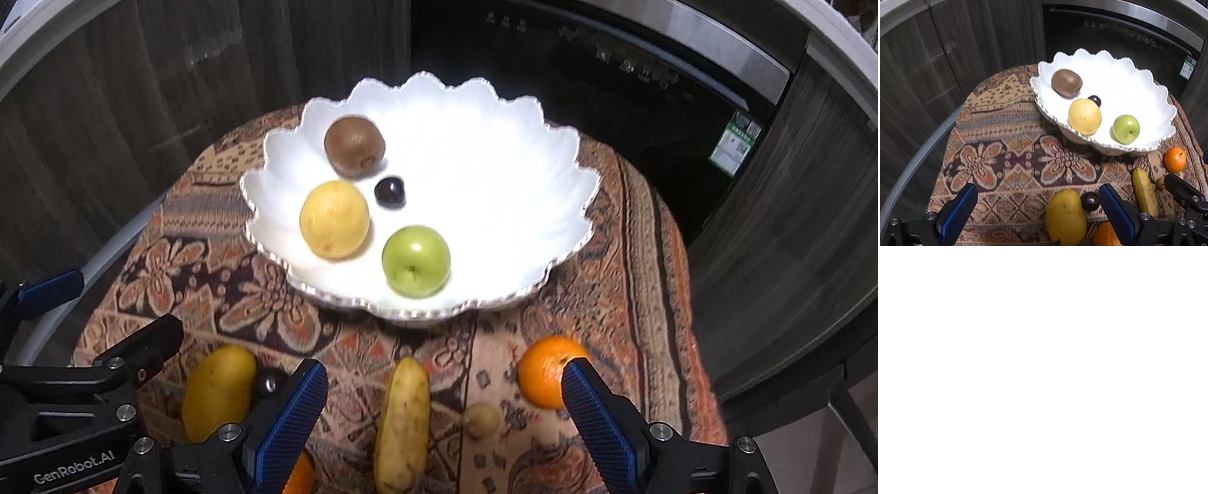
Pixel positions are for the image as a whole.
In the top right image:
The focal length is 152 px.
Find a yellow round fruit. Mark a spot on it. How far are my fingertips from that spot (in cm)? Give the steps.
Where the fingertips would meet: at (1037, 181), depth ≈ 13.1 cm
Yellow round fruit: at (1084, 116), depth ≈ 21.2 cm
Forward = object depth - fingertip depth = 21.2 - 13.1 = 8.1 cm
Right of the fingertips ≈ 6.9 cm
Down from the fingertips ≈ -7.1 cm
Distance = sqrt(forward^2 + right^2 + down^2) = sqrt(8.1^2 + 6.9^2 + (-7.1)^2) = 12.8 cm
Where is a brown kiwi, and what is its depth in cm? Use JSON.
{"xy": [1066, 83], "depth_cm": 27.1}
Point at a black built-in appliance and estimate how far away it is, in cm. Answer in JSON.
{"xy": [1113, 36], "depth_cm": 37.2}
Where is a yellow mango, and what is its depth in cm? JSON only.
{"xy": [1065, 217], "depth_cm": 15.5}
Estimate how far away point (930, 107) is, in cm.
31.5
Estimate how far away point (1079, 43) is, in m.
0.47
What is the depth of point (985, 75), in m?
0.43
